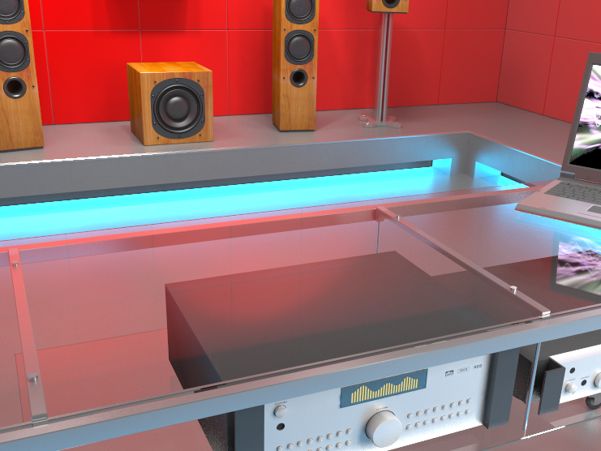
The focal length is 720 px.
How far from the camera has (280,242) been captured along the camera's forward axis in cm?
123

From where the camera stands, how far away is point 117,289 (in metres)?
1.04

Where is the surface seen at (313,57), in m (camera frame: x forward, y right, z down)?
(3.92, 0.07, -0.91)

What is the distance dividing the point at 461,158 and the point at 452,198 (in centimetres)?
282

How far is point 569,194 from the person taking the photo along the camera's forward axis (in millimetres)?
1467

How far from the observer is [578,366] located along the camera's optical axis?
1.11m

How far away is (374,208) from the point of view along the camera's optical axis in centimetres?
141

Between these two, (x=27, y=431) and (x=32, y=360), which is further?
(x=32, y=360)

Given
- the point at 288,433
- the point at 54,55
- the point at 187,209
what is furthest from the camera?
the point at 54,55

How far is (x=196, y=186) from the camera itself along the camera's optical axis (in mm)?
3845

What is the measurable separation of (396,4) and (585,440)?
2.80m

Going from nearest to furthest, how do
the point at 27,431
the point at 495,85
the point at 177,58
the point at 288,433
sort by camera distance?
1. the point at 27,431
2. the point at 288,433
3. the point at 177,58
4. the point at 495,85

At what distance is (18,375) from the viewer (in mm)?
818

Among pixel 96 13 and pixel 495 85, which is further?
pixel 495 85

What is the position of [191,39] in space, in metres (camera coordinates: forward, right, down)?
(4.17, -0.62, -1.06)

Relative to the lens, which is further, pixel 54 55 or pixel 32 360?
pixel 54 55

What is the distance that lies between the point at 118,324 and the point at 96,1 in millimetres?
3372

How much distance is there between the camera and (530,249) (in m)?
1.22

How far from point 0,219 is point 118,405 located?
2.81 metres

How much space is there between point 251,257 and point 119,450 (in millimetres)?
350

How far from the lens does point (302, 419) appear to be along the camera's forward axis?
0.93 metres

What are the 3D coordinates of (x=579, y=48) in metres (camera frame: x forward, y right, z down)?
(4.37, 1.70, -1.08)

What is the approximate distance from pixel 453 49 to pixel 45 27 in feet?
8.48
